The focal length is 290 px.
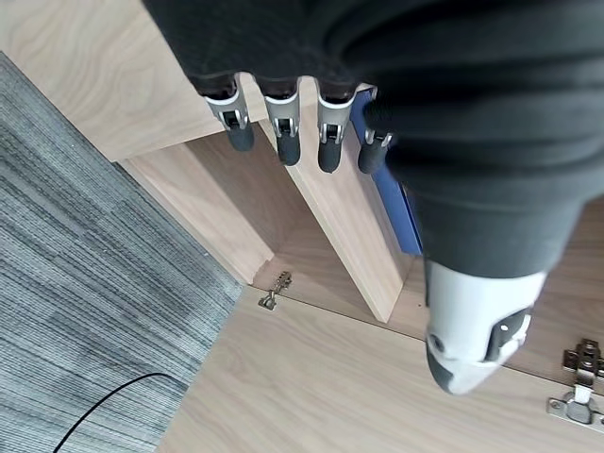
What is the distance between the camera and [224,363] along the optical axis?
2.248 ft

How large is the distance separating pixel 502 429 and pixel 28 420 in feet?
2.497

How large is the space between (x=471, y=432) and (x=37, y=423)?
72.1cm

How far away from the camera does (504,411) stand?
0.394 meters

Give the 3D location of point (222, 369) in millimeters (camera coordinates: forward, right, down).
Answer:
(682, -198, 285)

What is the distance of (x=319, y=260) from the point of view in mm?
675

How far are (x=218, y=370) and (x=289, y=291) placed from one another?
0.801 ft

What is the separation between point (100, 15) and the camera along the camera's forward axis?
0.836ft

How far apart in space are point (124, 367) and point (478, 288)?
759 millimetres

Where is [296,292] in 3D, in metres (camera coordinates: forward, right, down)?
(0.667, -0.028, 0.108)

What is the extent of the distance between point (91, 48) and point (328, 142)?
0.296 m

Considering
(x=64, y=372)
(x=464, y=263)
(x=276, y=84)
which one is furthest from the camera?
(x=64, y=372)

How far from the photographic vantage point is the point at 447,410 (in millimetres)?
427

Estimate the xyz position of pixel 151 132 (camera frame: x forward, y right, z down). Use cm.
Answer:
(36.8, -19.4, -13.8)

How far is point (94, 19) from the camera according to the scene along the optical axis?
0.262 meters

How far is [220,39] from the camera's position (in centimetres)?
7.0

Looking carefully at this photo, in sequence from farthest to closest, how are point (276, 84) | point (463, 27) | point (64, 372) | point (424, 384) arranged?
point (64, 372) > point (424, 384) > point (276, 84) > point (463, 27)

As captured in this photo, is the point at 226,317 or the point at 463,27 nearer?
the point at 463,27

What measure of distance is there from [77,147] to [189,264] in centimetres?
32.0

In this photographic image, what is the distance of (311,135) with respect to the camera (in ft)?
1.142

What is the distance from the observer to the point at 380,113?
6.6 cm

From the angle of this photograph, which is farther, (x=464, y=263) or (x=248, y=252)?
(x=248, y=252)

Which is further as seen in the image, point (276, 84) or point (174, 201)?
point (174, 201)
